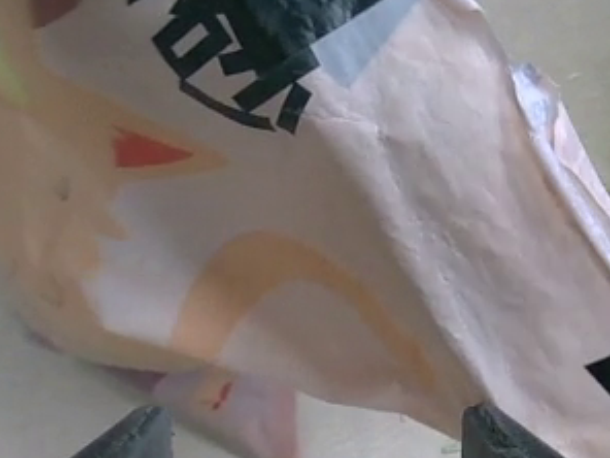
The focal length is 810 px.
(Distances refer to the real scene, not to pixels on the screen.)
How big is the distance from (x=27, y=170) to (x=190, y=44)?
59mm

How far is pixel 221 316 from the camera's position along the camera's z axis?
0.17 metres

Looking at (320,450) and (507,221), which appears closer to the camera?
(507,221)

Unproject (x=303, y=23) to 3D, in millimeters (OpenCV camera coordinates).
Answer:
(0, -31, 130)

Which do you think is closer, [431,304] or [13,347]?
[431,304]

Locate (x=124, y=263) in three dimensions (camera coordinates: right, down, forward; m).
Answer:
(-0.039, 0.008, 0.175)

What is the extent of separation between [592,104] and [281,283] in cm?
26.0

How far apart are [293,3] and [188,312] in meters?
0.07

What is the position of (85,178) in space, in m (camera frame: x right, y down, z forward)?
(-0.045, -0.010, 0.171)

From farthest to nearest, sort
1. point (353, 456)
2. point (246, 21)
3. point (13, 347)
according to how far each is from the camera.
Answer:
point (353, 456) > point (13, 347) > point (246, 21)

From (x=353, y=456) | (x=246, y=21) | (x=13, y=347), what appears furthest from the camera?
(x=353, y=456)

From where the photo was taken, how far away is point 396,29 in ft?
0.44

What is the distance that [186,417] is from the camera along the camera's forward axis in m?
0.28

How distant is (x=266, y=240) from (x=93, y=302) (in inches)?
1.82

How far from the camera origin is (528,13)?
0.38m

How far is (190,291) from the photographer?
0.17m

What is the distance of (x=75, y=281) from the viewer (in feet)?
0.59

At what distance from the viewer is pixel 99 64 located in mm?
154

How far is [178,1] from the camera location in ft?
0.45

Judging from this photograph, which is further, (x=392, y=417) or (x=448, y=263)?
(x=392, y=417)

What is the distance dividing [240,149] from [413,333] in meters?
0.04

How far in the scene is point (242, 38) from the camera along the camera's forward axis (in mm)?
133
